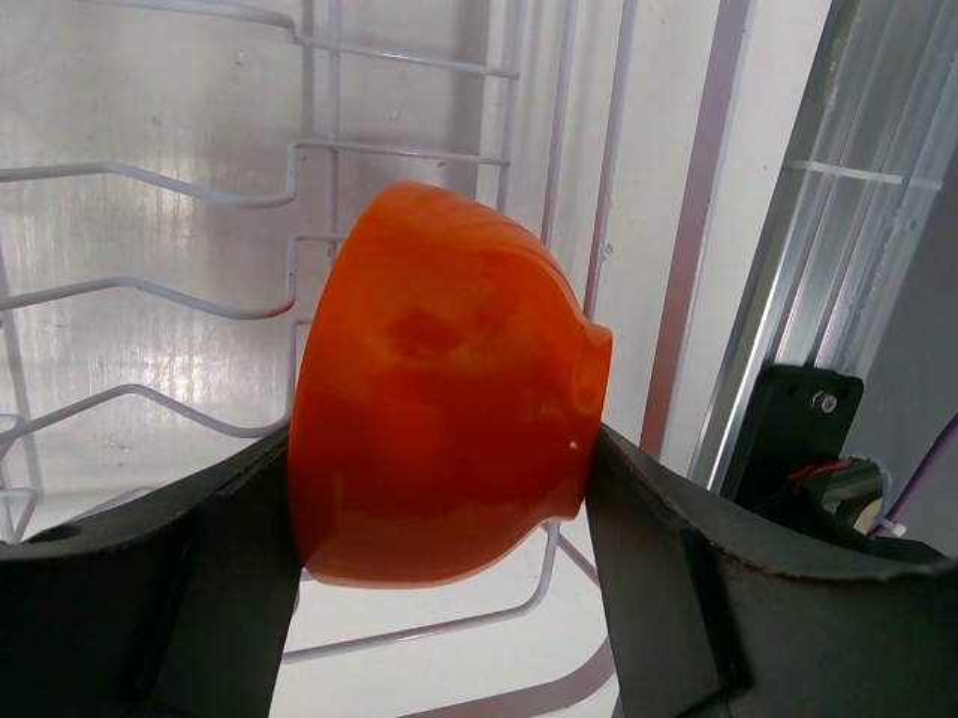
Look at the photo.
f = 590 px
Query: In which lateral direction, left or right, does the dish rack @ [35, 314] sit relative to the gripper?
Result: left
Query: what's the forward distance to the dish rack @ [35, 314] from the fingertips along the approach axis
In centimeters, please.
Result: about 5.6 cm
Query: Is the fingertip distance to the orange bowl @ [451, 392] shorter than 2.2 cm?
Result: no
